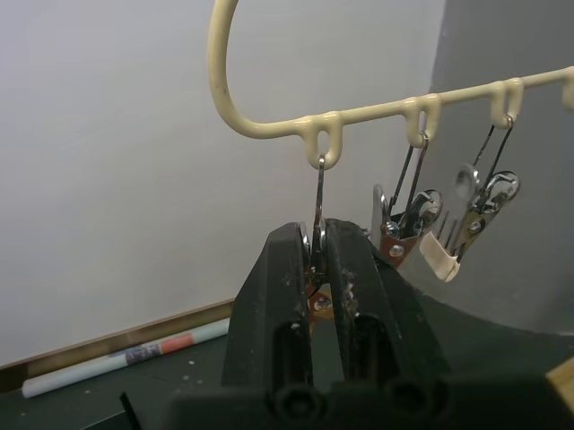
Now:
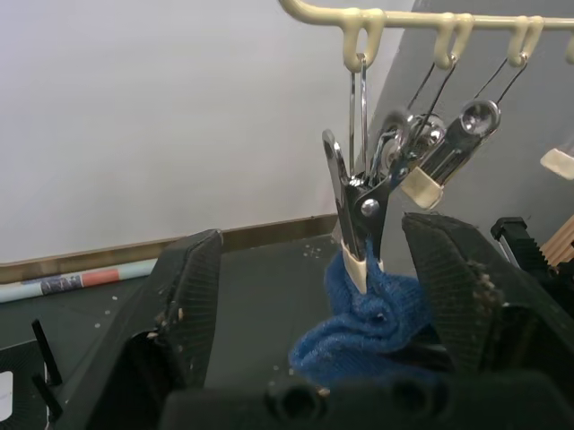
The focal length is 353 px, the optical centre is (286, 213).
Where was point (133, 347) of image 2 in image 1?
on the gripper
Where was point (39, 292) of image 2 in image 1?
[125, 363]
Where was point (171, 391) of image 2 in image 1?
on the gripper
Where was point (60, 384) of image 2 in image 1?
out of view
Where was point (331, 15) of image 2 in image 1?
moved
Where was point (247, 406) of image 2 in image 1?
on the gripper
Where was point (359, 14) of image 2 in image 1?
moved
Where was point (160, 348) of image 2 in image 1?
on the gripper
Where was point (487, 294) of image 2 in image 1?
on the gripper
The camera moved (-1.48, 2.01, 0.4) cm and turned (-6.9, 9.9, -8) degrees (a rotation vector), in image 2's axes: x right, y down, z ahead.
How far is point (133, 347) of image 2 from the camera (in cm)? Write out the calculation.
Match in image 1: it moves with the camera, so can't triangulate
Depth by eye ≈ 6.1 cm
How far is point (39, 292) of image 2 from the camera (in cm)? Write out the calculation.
Match in image 1: (125, 363)
Lens distortion: small
Without the rotation = (125, 363) rotated by (6.9, -9.9, 8) degrees = (35, 299)
Shift in y = 299 − 292 = 7 px, too small to triangulate
Depth by eye ≈ 95.8 cm
